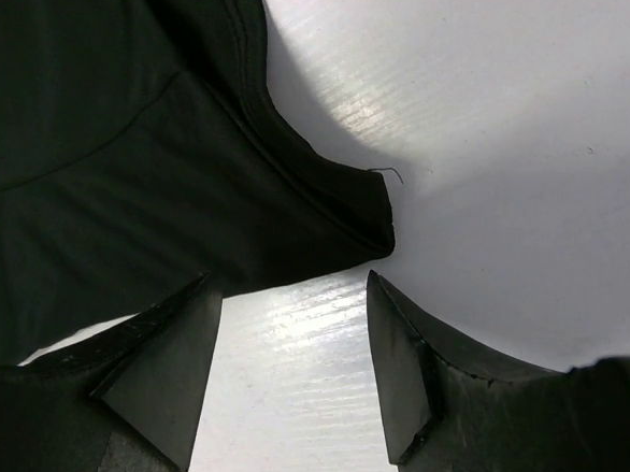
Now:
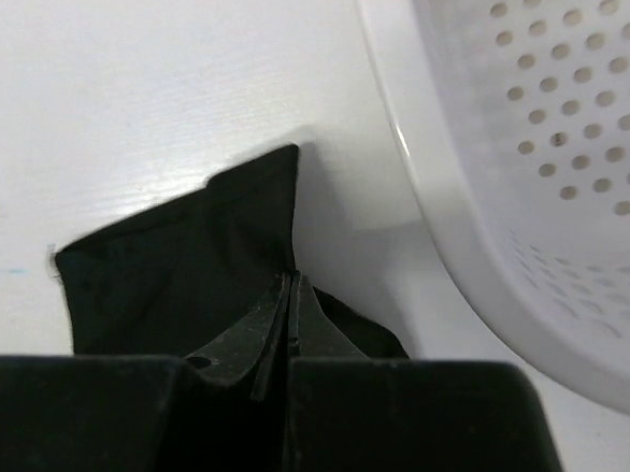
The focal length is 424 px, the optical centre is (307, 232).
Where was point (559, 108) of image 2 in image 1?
out of view
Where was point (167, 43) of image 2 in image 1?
out of view
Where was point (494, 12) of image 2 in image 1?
out of view
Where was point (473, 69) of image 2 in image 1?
out of view
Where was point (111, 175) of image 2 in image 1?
out of view
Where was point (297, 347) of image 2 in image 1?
on the gripper
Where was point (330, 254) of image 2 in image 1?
out of view
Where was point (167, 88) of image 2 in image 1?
out of view
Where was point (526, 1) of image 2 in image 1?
out of view
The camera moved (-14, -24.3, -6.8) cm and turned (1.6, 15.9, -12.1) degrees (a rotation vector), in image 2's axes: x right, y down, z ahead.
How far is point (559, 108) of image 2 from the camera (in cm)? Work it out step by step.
Same point in image 1: out of view, so can't triangulate
Depth ~ 15.8 cm
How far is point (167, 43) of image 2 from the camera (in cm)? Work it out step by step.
Same point in image 1: out of view, so can't triangulate
Depth ~ 18.8 cm
